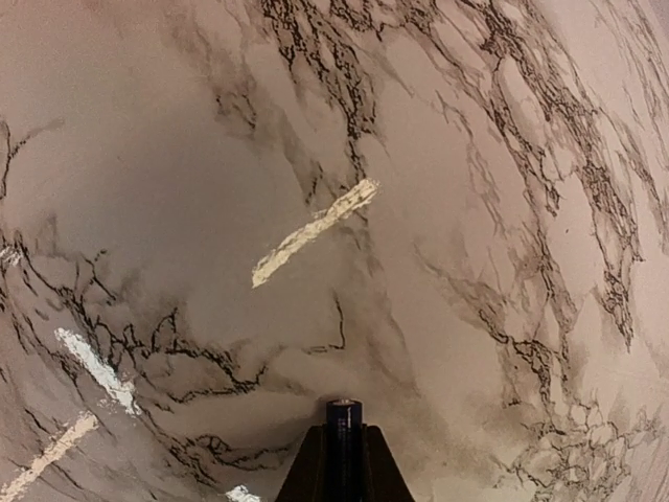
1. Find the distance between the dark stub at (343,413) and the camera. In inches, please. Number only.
3.6
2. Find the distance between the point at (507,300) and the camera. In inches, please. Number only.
4.7
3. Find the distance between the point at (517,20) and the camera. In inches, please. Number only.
4.8
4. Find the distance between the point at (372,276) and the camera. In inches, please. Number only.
4.0
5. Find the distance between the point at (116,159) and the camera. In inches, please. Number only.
3.0
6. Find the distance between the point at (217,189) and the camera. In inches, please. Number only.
3.4
